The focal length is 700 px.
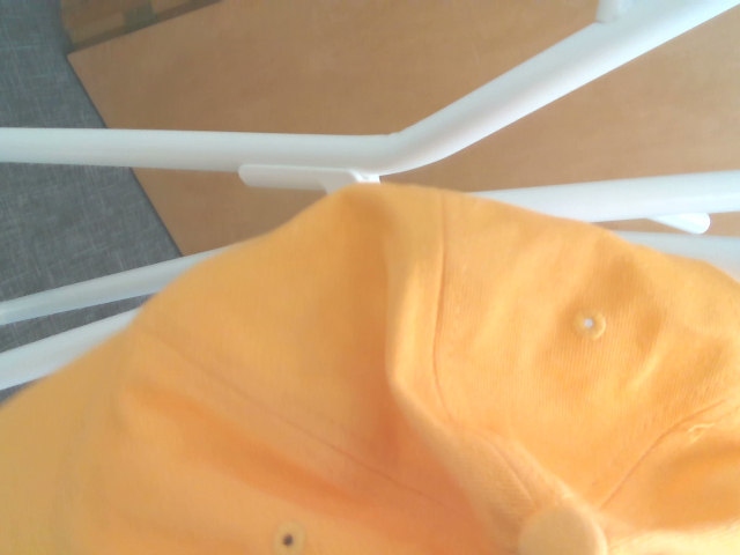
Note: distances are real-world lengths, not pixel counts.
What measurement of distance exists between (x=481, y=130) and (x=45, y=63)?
1483 millimetres

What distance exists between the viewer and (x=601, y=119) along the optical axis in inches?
52.48

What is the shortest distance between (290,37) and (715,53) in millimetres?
765

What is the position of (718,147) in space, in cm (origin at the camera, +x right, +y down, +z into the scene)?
(61.5, -21.9, 125.5)

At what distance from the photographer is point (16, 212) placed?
52.81 inches

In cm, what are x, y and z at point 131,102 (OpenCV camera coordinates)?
(-51.9, -36.5, 152.7)

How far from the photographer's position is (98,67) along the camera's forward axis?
1533 mm

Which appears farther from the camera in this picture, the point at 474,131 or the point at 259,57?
the point at 259,57

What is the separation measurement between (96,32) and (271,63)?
1.386ft

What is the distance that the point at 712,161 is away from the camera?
1264 mm

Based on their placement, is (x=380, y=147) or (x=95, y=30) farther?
(x=95, y=30)

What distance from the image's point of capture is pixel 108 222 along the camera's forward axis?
1523 mm

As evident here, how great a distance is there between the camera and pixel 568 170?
137.3 cm

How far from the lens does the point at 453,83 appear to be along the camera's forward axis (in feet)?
4.203

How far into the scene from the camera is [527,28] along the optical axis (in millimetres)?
1203

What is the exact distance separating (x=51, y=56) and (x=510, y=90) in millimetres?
1505

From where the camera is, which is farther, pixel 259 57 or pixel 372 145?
pixel 259 57

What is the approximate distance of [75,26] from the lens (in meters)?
1.528

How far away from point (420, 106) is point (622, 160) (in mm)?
393

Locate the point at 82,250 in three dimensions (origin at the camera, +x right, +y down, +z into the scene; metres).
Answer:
(-0.597, -0.043, 1.460)

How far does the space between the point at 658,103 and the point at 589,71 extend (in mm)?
1167
